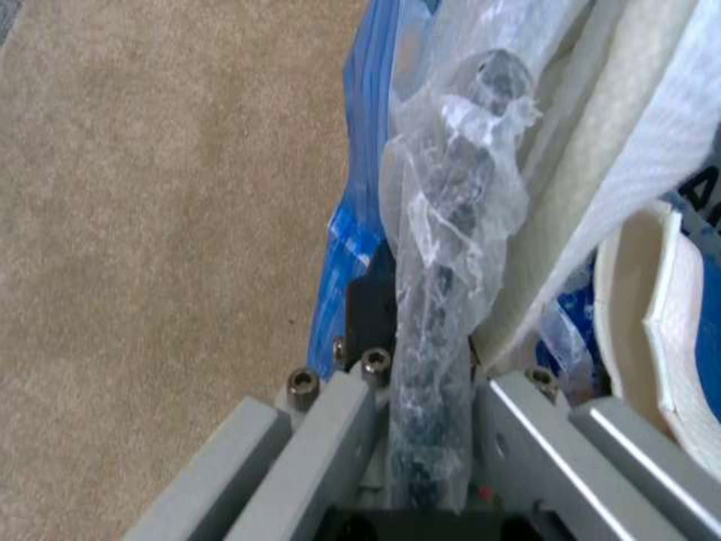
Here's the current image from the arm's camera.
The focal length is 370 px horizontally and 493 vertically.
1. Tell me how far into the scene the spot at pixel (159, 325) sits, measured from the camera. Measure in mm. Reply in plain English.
The spot at pixel (159, 325) lies at roughly 386 mm from the camera.
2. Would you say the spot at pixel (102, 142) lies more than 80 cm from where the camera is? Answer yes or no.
No
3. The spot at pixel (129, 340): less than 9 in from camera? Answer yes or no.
No
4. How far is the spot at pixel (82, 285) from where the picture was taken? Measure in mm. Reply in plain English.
The distance between the lens and the spot at pixel (82, 285) is 387 mm.
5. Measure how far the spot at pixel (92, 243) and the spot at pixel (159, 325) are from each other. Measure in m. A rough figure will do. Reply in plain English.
The actual distance between the spot at pixel (92, 243) and the spot at pixel (159, 325) is close to 0.10 m.
